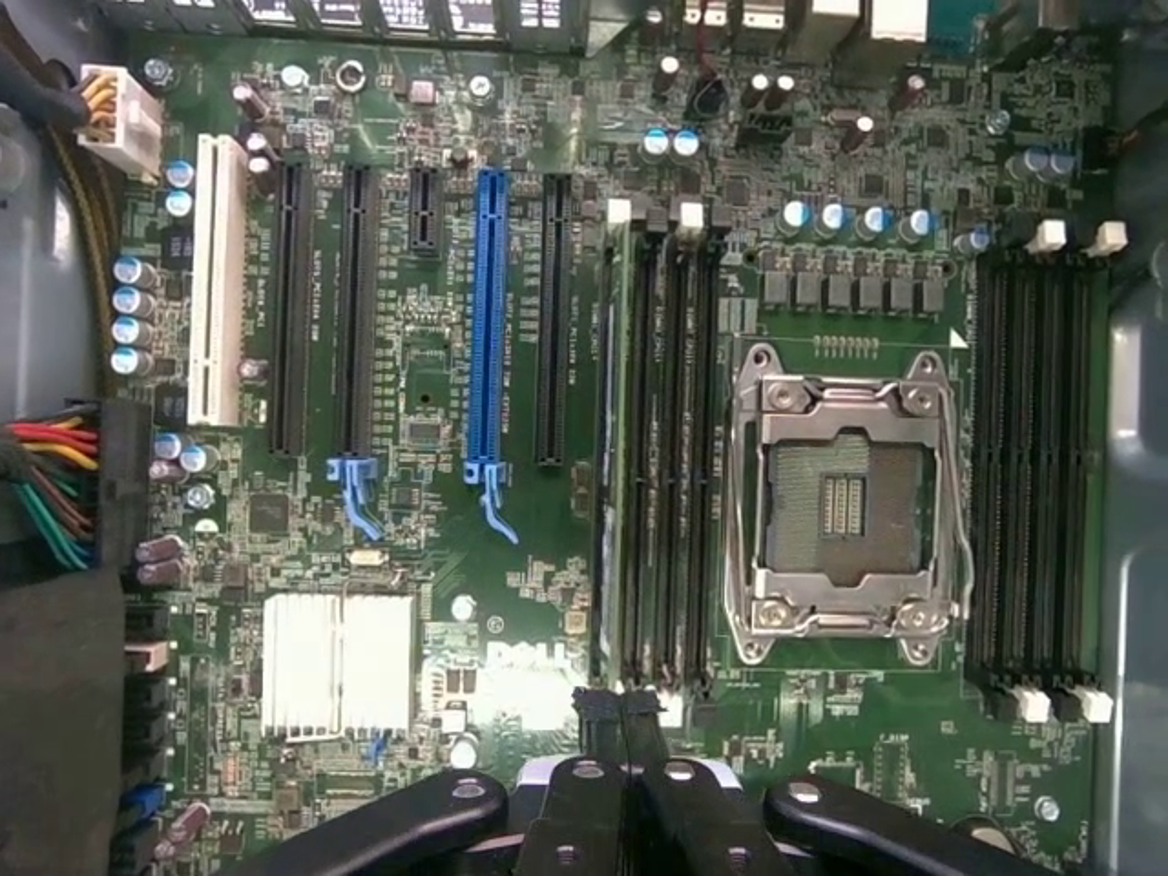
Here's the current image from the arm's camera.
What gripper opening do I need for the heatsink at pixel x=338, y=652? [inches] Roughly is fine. roughly 2 in
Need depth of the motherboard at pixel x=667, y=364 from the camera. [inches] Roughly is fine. roughly 9 in
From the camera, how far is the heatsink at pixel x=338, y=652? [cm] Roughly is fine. roughly 22 cm
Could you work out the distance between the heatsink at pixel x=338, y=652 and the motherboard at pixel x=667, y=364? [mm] roughly 136 mm
